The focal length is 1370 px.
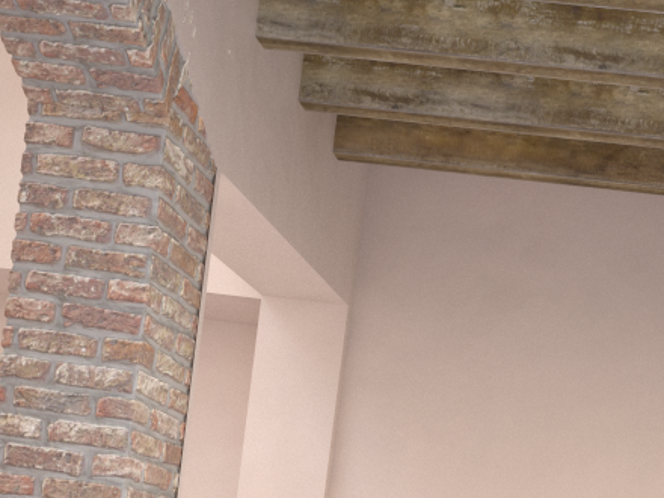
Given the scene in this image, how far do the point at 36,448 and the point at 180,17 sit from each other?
3.97 ft

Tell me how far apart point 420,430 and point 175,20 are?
2.50 meters

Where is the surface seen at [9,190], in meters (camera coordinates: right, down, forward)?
(-1.42, -0.22, 6.71)

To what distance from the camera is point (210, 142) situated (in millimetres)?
4360

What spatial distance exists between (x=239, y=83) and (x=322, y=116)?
99 centimetres

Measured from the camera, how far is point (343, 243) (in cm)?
600

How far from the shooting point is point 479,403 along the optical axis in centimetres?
601

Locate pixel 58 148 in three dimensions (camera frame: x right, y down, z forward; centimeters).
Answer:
(-73, -24, 409)

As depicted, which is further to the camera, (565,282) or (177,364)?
(565,282)

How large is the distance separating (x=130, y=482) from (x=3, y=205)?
3.06m

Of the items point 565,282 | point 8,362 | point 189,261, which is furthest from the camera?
point 565,282

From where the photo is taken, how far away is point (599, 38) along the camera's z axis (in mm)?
4474

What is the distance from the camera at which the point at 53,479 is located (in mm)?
3864

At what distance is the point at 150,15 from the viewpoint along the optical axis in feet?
12.8

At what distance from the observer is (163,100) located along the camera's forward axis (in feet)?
13.1

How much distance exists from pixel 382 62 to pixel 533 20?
79 centimetres

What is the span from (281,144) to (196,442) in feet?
7.67

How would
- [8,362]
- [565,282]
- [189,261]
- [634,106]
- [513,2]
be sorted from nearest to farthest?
1. [8,362]
2. [189,261]
3. [513,2]
4. [634,106]
5. [565,282]

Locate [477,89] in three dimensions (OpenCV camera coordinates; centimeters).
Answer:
(51, -53, 509)

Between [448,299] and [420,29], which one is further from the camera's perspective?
[448,299]

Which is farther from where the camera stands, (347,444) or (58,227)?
(347,444)

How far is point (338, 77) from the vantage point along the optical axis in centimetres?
521

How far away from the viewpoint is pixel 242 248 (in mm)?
5424
